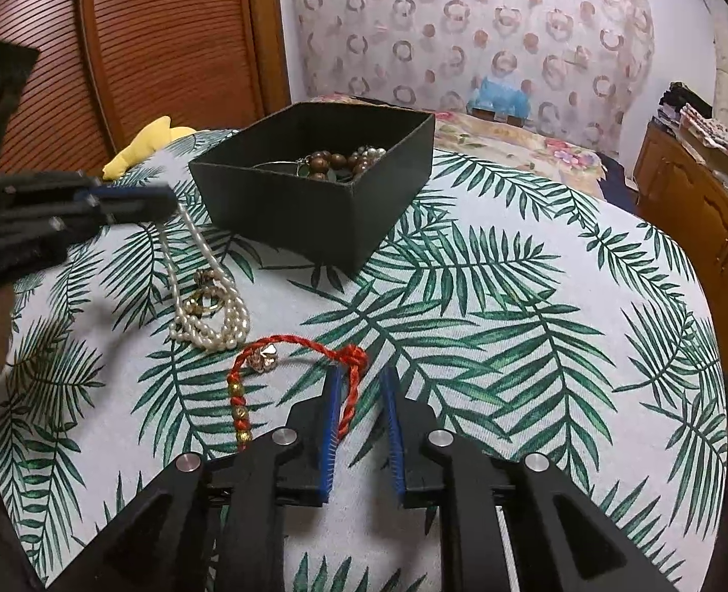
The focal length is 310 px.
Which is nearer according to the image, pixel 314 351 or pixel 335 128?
pixel 314 351

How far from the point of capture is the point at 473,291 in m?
0.163

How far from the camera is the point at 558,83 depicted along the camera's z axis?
1.260 meters

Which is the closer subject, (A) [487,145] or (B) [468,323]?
(B) [468,323]

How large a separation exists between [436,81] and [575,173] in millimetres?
1219

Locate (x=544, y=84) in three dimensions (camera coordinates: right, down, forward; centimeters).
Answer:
(107.4, -125.9, 131.8)

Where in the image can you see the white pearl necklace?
[205, 308]

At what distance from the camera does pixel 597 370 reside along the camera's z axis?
126 mm

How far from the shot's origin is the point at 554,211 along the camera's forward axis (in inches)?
8.39

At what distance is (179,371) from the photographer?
5.47 inches

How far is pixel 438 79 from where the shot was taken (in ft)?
5.252

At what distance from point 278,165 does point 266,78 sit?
1.313m

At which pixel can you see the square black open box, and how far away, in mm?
[322, 210], 149 mm

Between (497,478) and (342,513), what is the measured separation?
0.211 feet

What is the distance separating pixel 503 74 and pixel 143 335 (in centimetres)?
208.9

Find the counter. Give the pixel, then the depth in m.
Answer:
(540, 344), 0.139 m

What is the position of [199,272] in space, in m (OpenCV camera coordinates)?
(-0.104, -0.015, 0.179)

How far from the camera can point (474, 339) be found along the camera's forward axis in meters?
0.144

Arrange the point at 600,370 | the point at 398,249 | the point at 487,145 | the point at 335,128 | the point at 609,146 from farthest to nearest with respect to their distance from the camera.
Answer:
the point at 609,146 → the point at 487,145 → the point at 335,128 → the point at 398,249 → the point at 600,370

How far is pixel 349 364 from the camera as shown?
0.137 metres
